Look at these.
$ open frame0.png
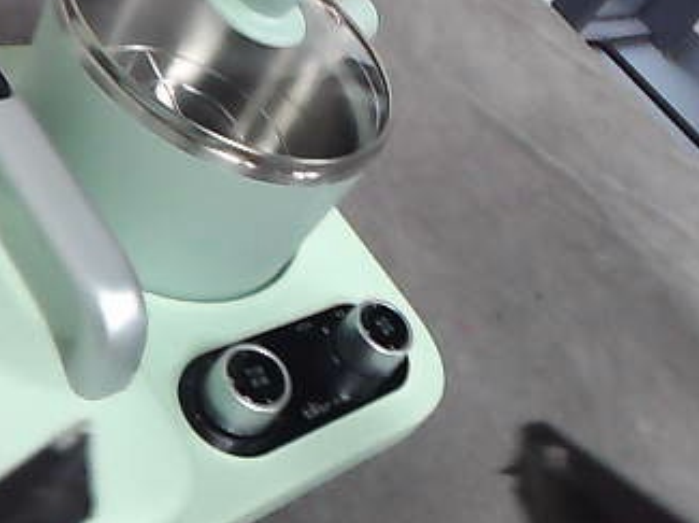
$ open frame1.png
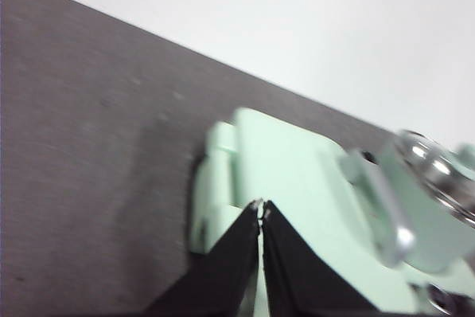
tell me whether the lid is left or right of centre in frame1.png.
right
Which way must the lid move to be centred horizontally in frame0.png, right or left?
right
